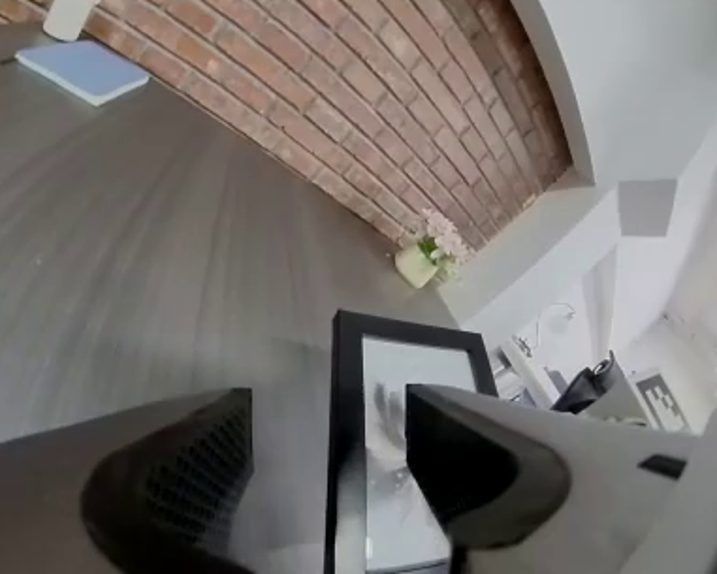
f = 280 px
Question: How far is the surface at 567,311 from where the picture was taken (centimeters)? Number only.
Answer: 161.6

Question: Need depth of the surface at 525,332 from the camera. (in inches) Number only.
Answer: 67.6

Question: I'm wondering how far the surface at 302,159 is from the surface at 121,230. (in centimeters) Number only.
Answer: 52.1

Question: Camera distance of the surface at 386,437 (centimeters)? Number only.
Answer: 14.3

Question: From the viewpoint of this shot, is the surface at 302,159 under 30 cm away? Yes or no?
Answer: No.

